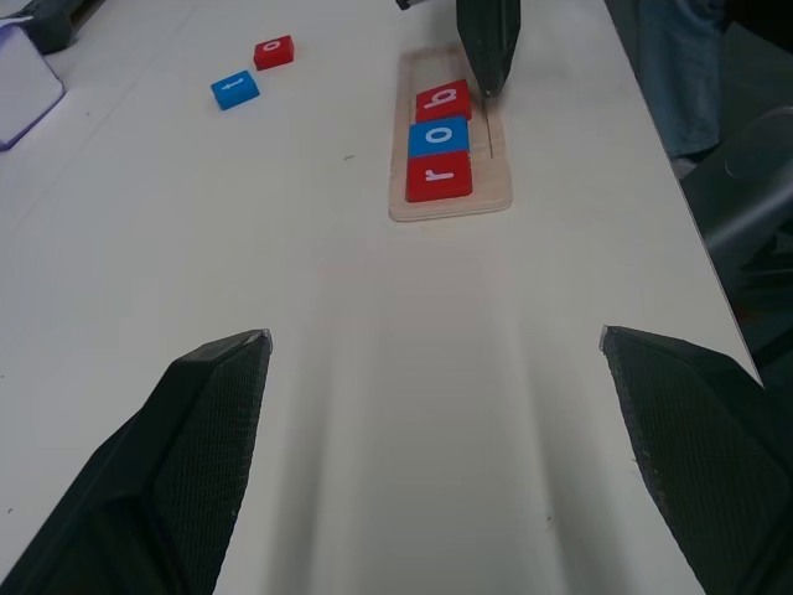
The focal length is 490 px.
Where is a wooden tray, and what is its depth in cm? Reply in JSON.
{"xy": [425, 68], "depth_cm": 35.8}
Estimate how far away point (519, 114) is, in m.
0.308
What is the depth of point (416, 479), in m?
0.179
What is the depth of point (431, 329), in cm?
22.0
